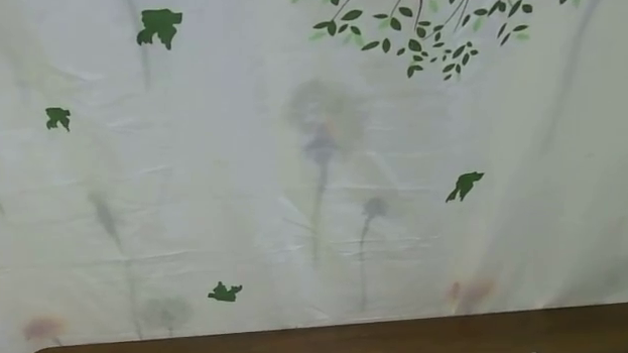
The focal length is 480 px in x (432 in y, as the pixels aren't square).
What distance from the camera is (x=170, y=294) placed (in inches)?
25.70

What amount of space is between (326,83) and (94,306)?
471mm

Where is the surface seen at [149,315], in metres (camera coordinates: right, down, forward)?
(-0.243, 0.227, 0.675)

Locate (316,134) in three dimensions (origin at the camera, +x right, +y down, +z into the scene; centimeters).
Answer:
(0.2, -4.9, 53.5)

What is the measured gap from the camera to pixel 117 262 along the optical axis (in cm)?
59.7

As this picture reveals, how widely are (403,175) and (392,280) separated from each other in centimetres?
19.1

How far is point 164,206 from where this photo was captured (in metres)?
0.561

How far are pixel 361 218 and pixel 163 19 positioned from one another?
0.328 metres

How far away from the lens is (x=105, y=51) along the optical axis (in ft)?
1.494

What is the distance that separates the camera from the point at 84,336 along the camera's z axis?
0.685 meters

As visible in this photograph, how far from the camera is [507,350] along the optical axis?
2.159 feet

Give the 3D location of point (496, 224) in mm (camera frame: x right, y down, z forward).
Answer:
(224, 69, 628)

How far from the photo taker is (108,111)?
48.9 cm

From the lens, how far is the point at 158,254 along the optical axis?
0.602 metres

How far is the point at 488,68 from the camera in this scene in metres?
0.508

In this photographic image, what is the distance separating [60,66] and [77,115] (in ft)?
0.183
